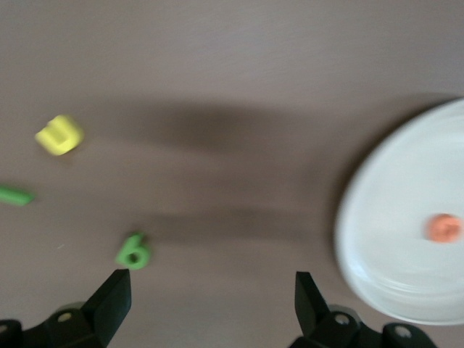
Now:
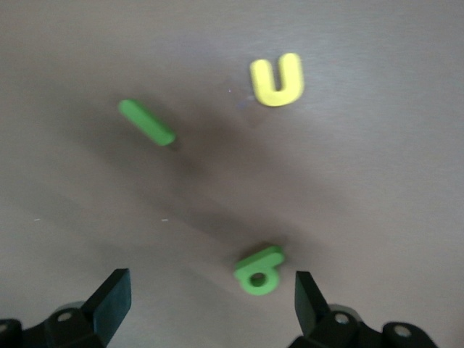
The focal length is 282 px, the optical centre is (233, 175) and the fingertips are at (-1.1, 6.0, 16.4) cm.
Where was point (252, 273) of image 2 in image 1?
[126, 255]
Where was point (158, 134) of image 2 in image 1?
[18, 199]
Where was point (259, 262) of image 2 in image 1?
[126, 247]
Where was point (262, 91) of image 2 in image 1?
[52, 148]
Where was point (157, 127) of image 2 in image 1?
[13, 196]
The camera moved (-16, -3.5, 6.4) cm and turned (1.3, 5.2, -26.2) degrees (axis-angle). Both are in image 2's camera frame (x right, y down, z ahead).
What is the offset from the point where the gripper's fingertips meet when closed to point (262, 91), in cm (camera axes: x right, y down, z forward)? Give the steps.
Same point in image 1: (52, 148)
Lens distortion: small
Corrected for the turn = (52, 148) rotated by (-1.3, -5.2, 26.2) degrees = (47, 65)
Disparity in x = 47 - 262 = -215 px
Pixels from centre = 47 - 233 = -186 px
Depth = (focal length * move right - pixels from centre * move ahead) / disparity = (282 * (-16) - (-186) * 6.4) / (-215) = (-4512 - (-1190.4)) / (-215) = -3321.6 / (-215) = 15.4 cm
Right of the camera = (x - centre x) * depth / focal length = (262 - 233) * 15.4 / 282 = 1.6 cm
Down from the camera = (y - centre y) * depth / focal length = (91 - 175) * 15.4 / 282 = -4.6 cm
Offset = (right, down, depth) - fingertips = (1.6, -4.6, 15.4) - (-1.1, 6.0, 16.4) = (2.7, -10.6, -1.0) cm
Between the fingers? no
